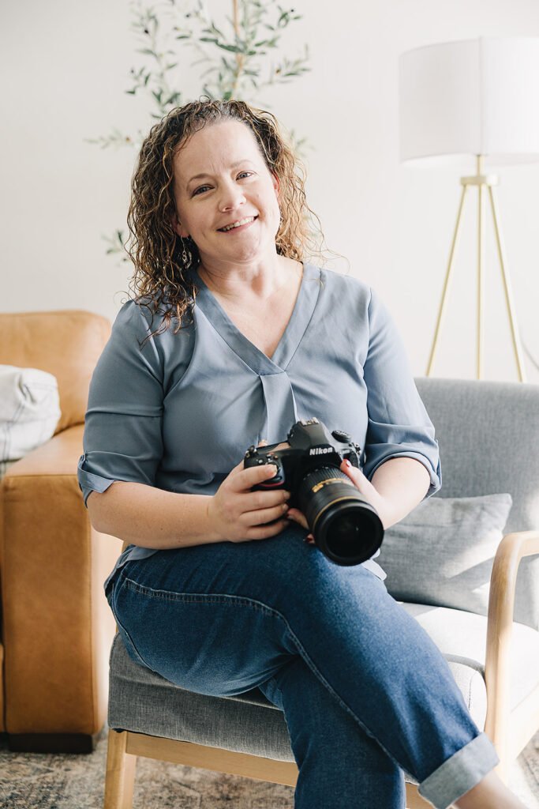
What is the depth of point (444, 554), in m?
1.50
